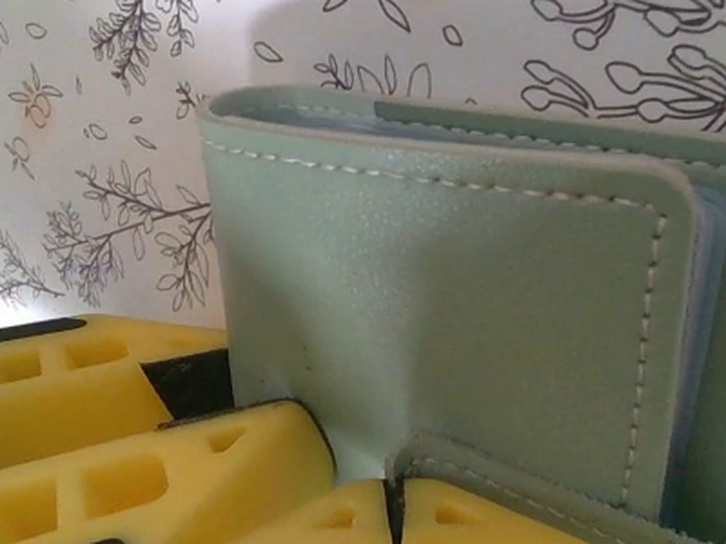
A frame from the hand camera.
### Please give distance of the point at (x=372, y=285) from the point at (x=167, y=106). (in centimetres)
Roughly 6.2 cm

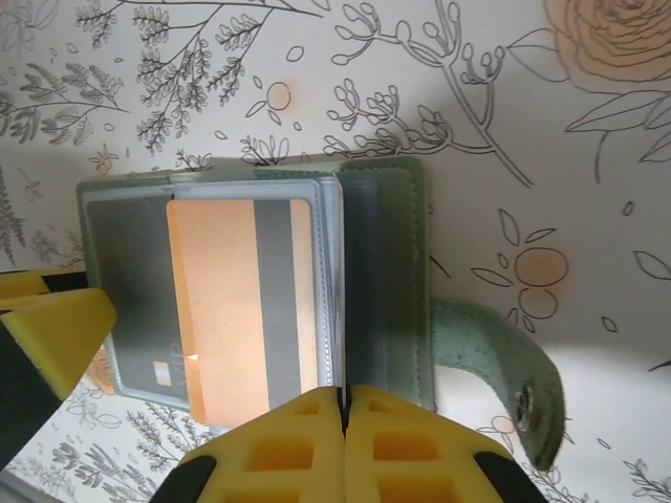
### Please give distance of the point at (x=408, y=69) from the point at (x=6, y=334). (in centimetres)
Roughly 14.6 cm

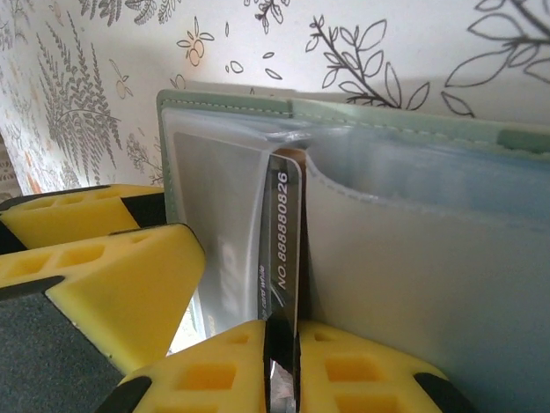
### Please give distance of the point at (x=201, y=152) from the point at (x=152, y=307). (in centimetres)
Roughly 4.4 cm

